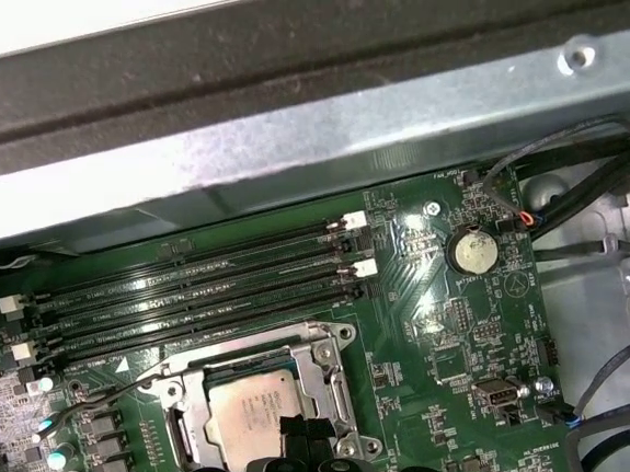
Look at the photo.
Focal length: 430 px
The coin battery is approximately 2.3 centimeters in width.
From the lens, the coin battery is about 19.7 centimeters away.
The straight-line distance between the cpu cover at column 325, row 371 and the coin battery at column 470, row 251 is 8.6 centimeters.
